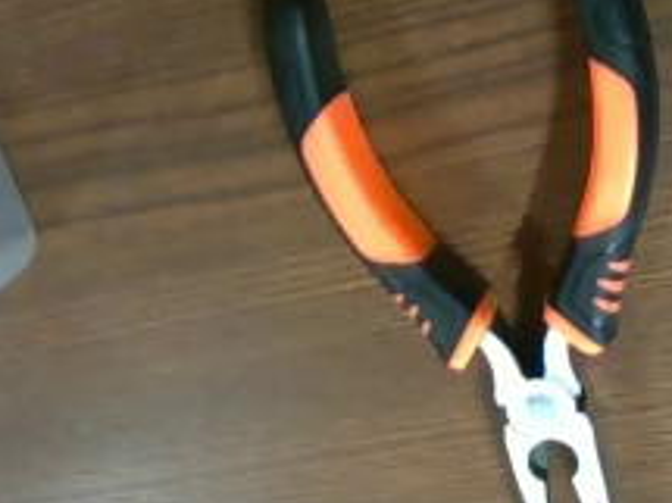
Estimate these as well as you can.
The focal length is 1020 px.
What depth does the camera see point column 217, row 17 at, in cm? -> 23cm.
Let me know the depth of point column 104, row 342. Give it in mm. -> 275mm.
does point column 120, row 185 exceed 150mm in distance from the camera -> Yes.
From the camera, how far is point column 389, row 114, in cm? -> 23cm.
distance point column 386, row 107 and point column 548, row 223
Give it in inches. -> 2in.
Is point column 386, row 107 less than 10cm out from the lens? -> No.
